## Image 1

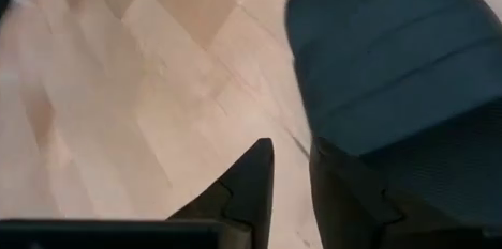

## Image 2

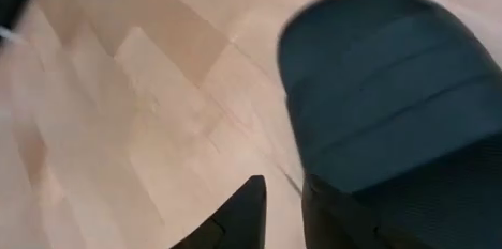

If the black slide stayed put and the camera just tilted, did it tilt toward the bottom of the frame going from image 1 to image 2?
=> No.
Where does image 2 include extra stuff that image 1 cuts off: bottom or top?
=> Top.
